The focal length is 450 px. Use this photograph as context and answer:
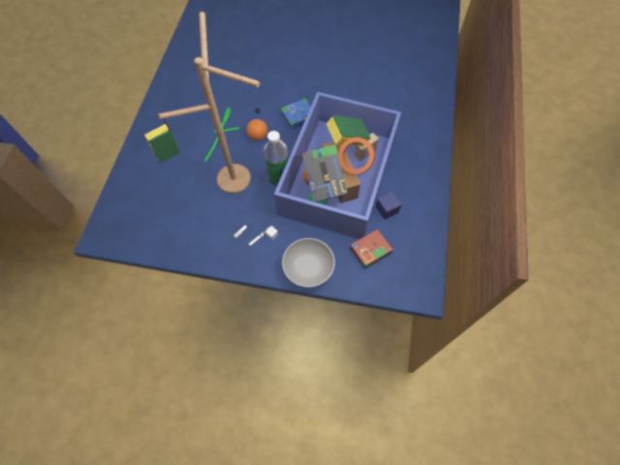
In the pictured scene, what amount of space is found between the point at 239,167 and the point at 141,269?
975 millimetres

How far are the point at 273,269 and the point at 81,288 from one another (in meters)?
1.242

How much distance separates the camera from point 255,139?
1.404 meters

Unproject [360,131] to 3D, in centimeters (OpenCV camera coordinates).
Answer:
(14.8, -29.4, 129.6)

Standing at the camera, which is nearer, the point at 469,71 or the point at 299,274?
the point at 299,274

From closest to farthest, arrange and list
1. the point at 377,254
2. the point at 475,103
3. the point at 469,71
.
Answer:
the point at 377,254 → the point at 475,103 → the point at 469,71

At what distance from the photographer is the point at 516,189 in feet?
3.065

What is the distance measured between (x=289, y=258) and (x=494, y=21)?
946 millimetres

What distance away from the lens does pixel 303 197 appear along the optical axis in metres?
1.328

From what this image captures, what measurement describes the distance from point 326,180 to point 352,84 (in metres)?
0.513

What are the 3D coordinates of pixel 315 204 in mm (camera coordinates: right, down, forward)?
(14, -73, 1181)

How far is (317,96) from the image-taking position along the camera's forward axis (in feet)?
4.421

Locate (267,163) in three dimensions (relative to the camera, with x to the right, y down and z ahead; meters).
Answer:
(-0.119, -0.195, 1.256)

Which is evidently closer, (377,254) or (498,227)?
(498,227)

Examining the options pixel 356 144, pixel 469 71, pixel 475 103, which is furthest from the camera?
pixel 469 71

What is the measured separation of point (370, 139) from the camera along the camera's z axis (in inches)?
52.88

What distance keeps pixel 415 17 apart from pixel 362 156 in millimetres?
687

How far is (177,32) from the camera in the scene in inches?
64.91

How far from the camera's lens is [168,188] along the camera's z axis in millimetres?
1350

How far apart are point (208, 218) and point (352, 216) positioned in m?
0.428

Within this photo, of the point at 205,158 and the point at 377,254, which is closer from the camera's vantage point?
the point at 377,254

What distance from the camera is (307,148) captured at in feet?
4.603

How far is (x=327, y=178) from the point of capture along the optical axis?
1.182m
